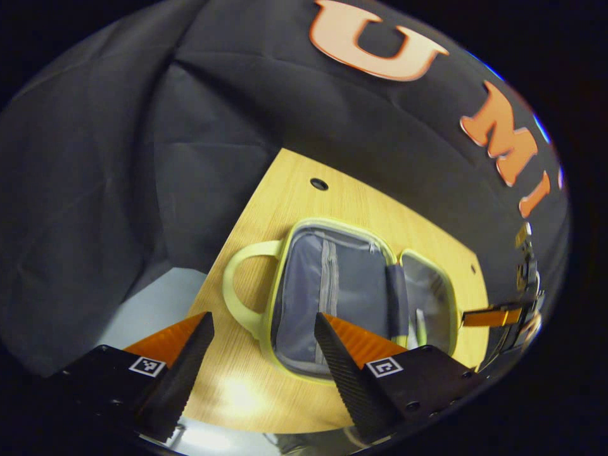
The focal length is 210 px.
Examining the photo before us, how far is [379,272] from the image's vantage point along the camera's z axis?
37.5 cm

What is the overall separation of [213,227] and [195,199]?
0.18m

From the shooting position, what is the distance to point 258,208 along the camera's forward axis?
1.381 feet

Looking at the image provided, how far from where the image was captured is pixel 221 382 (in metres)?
0.17

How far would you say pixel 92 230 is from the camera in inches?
13.41

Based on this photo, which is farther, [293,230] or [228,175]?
[228,175]

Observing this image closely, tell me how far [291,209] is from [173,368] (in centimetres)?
42.9

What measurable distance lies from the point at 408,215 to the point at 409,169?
0.22 m

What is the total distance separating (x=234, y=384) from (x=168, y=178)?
0.69 m

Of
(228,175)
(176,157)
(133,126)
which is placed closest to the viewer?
(133,126)

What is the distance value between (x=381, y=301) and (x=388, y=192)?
1.664 feet

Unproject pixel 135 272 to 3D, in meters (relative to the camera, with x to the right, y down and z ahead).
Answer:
(-0.766, 0.238, 0.674)

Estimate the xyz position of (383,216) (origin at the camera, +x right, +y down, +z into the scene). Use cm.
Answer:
(26.3, -4.1, 63.1)

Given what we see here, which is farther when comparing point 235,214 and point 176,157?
point 235,214

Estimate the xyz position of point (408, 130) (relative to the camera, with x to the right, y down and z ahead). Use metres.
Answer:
(0.316, -0.310, 0.462)

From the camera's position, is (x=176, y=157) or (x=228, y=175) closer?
(x=176, y=157)

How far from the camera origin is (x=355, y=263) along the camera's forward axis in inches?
15.02

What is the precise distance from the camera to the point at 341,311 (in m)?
0.30

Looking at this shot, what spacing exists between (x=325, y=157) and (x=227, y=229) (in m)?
0.54

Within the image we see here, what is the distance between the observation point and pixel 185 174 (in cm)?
57.9

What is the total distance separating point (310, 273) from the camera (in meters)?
0.33

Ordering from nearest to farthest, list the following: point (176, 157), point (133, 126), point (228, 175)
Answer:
point (133, 126)
point (176, 157)
point (228, 175)

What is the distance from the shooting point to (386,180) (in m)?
0.65
